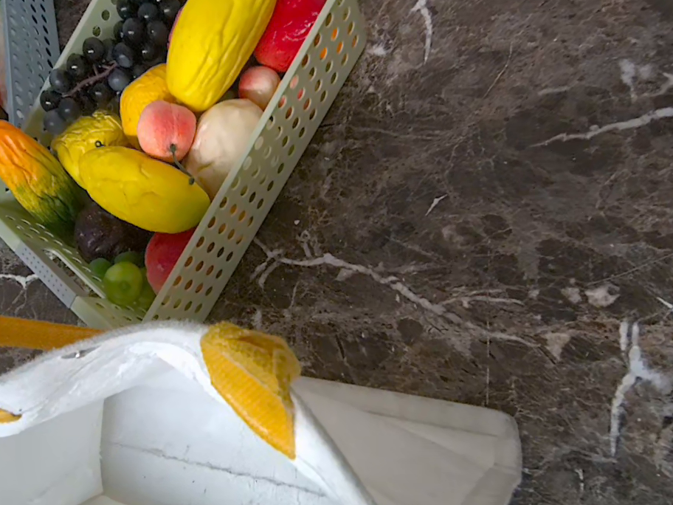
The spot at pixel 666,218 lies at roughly 32.5 cm from the camera.
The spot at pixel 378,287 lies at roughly 35.9 cm from the camera.
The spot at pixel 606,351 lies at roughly 31.7 cm from the camera.
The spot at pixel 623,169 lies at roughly 33.7 cm from the camera.
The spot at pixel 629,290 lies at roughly 32.1 cm from the camera.
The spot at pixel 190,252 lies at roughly 31.9 cm from the camera.
